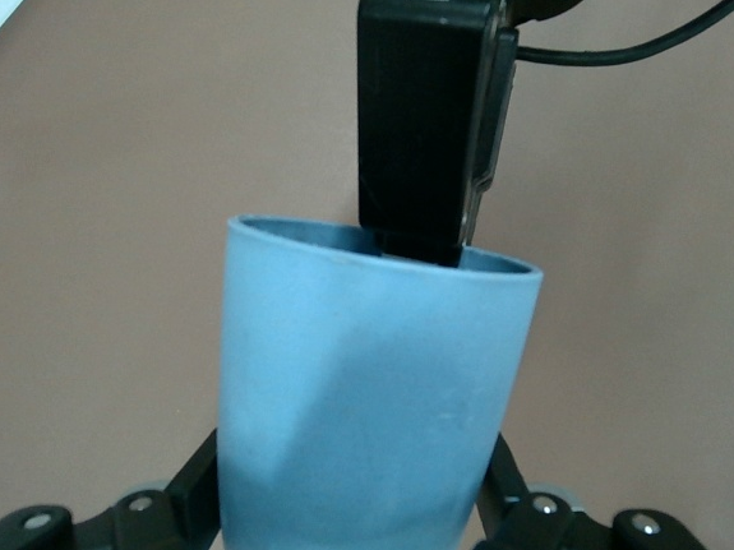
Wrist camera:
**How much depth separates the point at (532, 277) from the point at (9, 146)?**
About 38.8 cm further away.

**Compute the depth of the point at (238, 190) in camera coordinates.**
I'd estimate 49.8 cm.

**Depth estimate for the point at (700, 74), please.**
Close to 55.5 cm.

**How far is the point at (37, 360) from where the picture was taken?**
I'd estimate 45.8 cm.

